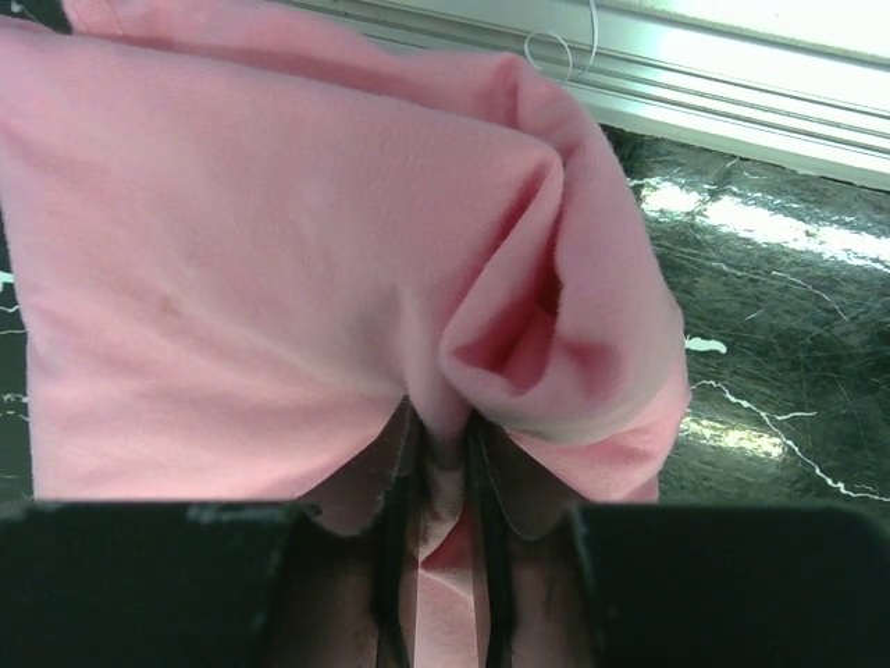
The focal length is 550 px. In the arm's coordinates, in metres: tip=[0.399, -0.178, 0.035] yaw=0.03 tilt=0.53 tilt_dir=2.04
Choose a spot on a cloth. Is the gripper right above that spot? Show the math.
Cloth: at (282, 226)
Where the gripper would land: (444, 410)
Gap right in the image: about -0.043 m
Gap up in the image: about 0.048 m
Image right, in the arm's axes = (cos(yaw), sin(yaw)) = (cos(0.03), sin(0.03)) = (1.000, 0.030)
Image up, in the arm's axes = (-sin(yaw), cos(yaw)) = (-0.030, 1.000)
Move = gap right * image right + gap up * image up = -0.043 * (1.000, 0.030) + 0.048 * (-0.030, 1.000) = (-0.044, 0.047) m
Target = tip + move = (0.399, -0.178) + (-0.044, 0.047) = (0.355, -0.131) m
Length of the move = sqrt((-0.044)^2 + 0.047^2) = 0.064 m
Lined up (within 0.02 m)? 0.064 >= 0.02, so no
